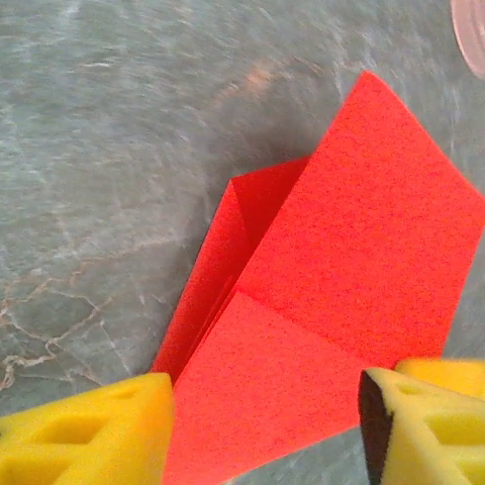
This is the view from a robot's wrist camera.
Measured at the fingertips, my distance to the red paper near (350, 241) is 8.1 centimeters.
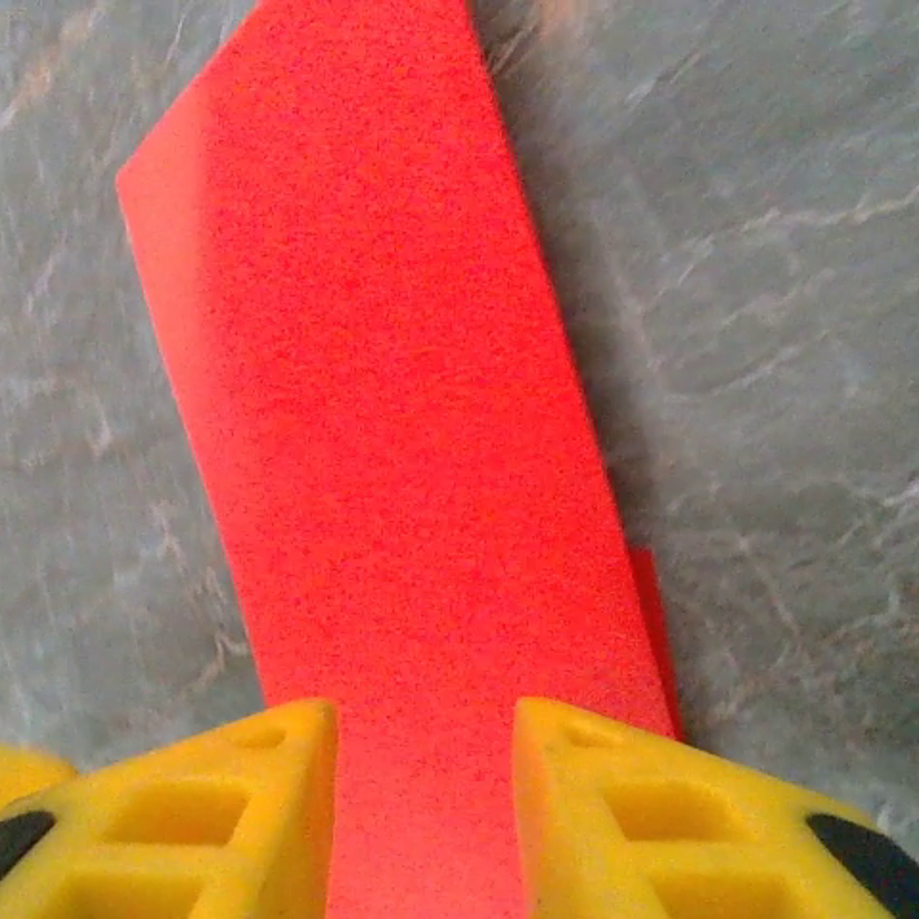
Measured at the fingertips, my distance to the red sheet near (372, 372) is 6.5 centimeters.
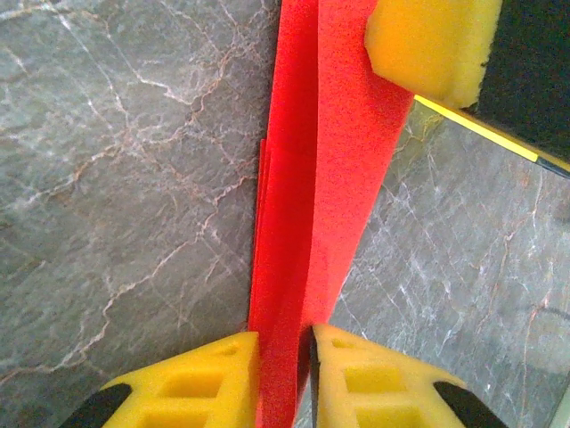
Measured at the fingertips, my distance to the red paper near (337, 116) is 6.5 centimeters.
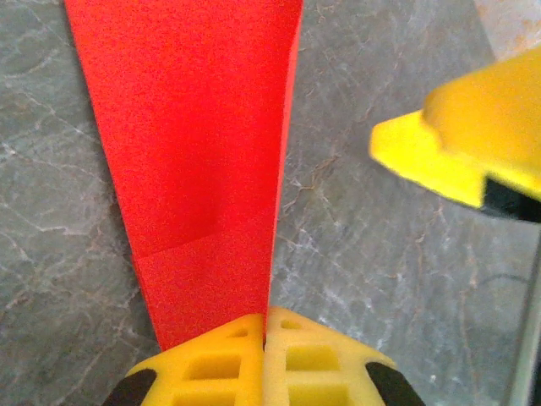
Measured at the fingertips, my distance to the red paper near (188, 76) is 9.5 centimeters.
